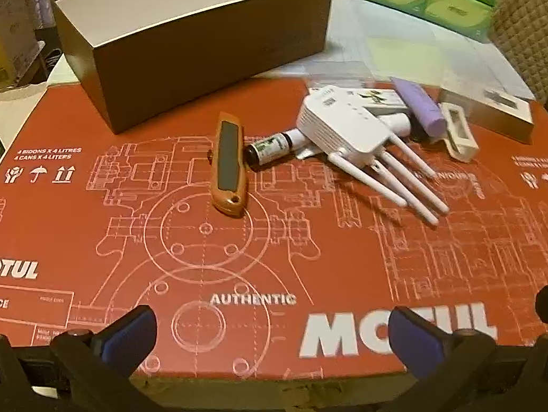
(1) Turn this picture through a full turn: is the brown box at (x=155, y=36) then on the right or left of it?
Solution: left
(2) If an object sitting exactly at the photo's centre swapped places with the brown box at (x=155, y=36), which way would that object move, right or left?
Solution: left
